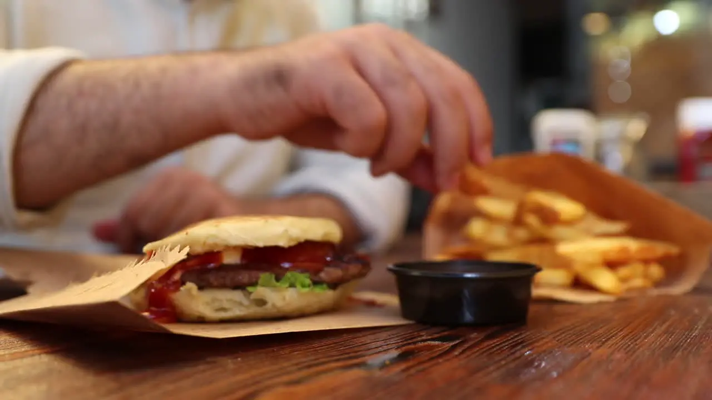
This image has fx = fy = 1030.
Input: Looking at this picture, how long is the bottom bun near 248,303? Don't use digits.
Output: Ten centimetres
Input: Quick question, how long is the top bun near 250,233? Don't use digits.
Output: Nine centimetres
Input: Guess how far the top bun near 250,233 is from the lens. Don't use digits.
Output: Forty-seven centimetres
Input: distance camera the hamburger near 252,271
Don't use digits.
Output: Forty-seven centimetres
